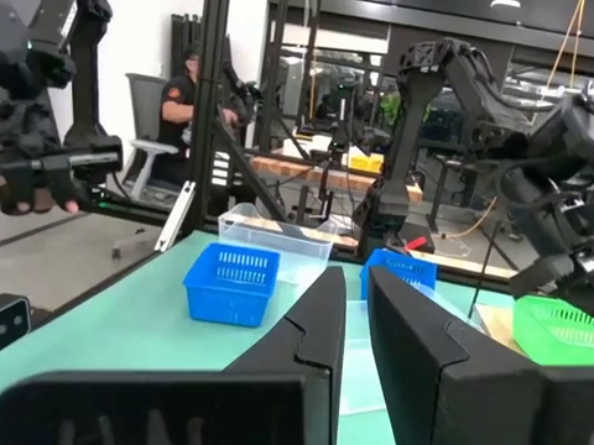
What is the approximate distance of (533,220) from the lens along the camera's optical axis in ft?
1.32

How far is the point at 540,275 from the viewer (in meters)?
0.35

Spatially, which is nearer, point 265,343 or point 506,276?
point 265,343

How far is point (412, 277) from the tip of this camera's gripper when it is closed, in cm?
62.1

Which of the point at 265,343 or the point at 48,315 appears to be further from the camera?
the point at 48,315

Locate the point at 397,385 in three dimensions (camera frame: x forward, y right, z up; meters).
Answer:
(0.080, 0.020, -0.033)

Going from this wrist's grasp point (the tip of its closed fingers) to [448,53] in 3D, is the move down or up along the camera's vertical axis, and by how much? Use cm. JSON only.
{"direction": "up", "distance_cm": 26.4}

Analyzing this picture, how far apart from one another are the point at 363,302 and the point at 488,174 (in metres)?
0.28

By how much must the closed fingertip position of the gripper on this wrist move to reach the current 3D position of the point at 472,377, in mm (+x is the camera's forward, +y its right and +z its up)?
(-54, 6, -3)

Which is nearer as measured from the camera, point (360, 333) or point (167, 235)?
point (360, 333)

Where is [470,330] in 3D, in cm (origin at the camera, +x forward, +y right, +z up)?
(6.9, 3.1, -1.9)

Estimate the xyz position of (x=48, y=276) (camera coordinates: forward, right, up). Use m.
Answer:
(2.312, -1.354, -0.295)

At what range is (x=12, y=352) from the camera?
0.42 m

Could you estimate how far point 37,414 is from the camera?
3.6 centimetres

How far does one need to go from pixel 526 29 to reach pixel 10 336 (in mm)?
4262

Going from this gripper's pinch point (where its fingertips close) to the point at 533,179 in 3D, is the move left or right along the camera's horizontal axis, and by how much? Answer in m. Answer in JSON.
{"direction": "right", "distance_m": 0.231}

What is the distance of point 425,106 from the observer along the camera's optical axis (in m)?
0.67

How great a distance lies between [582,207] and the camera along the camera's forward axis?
1.223 ft

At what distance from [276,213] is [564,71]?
395.3 cm

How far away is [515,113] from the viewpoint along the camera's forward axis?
0.45m

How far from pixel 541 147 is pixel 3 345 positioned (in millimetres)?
569

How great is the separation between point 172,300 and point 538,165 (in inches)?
18.69

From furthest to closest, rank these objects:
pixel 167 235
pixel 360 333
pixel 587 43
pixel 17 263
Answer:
pixel 587 43 → pixel 17 263 → pixel 167 235 → pixel 360 333

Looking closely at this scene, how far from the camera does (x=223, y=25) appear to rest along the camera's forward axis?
723 millimetres

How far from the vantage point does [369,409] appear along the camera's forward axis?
1.341 ft

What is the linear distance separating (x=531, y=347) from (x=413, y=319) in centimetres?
51.6

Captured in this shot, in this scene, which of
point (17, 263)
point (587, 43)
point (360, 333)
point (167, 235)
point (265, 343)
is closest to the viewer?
point (265, 343)
